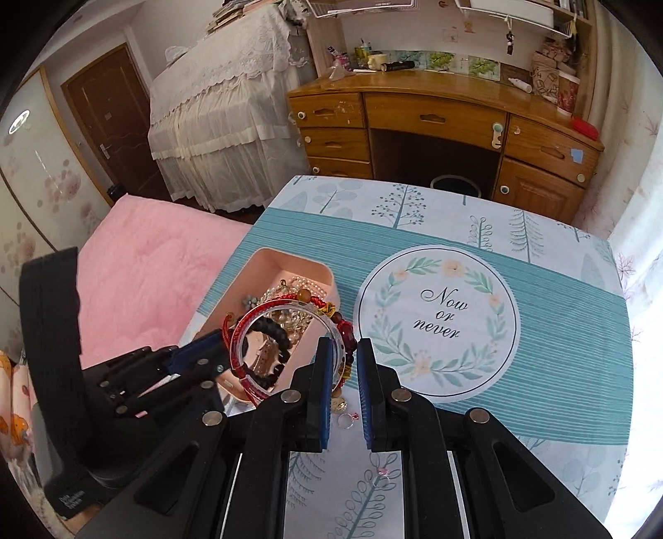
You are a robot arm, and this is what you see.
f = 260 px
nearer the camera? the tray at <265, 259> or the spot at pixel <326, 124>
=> The tray at <265, 259>.
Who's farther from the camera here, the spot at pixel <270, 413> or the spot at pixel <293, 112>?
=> The spot at pixel <293, 112>.
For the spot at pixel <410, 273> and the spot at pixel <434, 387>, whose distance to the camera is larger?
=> The spot at pixel <410, 273>.
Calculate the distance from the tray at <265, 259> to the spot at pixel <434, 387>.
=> 26.5 centimetres.
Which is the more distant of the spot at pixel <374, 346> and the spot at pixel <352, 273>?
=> The spot at pixel <352, 273>.
